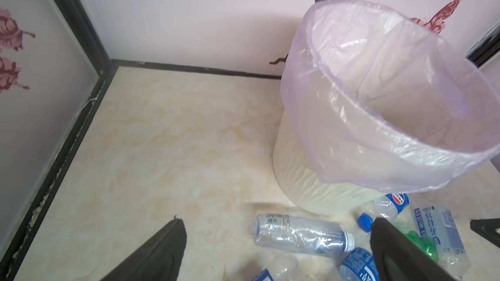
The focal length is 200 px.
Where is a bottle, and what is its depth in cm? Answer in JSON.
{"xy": [291, 234], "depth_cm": 33.7}
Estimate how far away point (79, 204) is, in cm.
33.9
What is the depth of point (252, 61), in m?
0.62
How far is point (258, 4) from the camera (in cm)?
49.7
